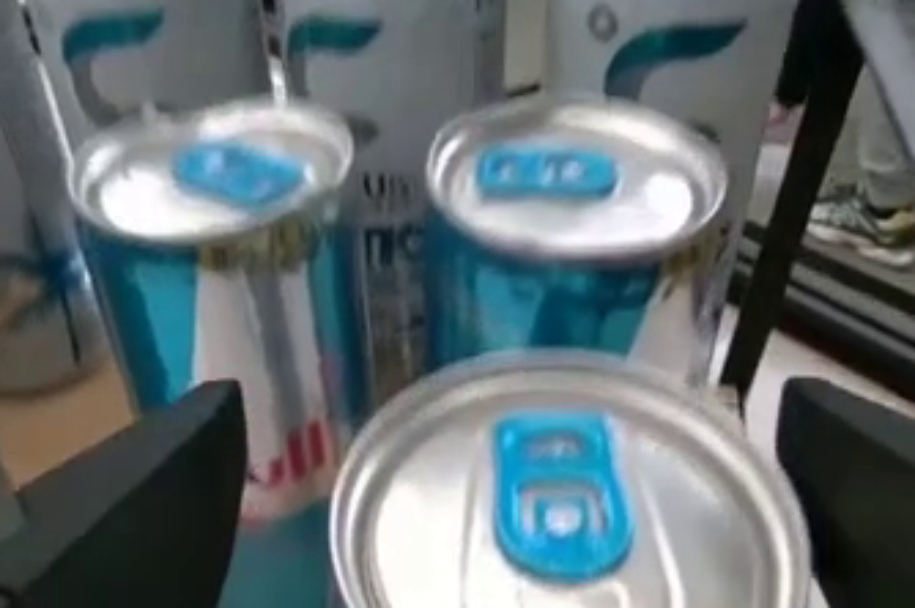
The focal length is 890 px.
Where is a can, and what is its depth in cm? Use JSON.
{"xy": [573, 529], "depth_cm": 9.0}
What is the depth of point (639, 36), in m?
0.19
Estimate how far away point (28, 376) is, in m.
0.30
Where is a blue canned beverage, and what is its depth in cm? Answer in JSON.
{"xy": [579, 184], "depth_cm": 15.1}
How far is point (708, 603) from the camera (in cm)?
8.4
